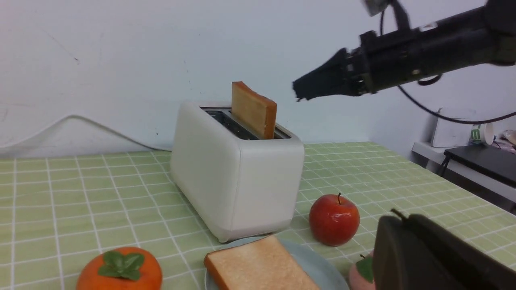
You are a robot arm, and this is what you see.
* **the red apple located at x=333, y=216 grip opening:** 7.8 cm
* **distance between the red apple located at x=333, y=216 and the plate located at x=321, y=271:** 8.9 cm
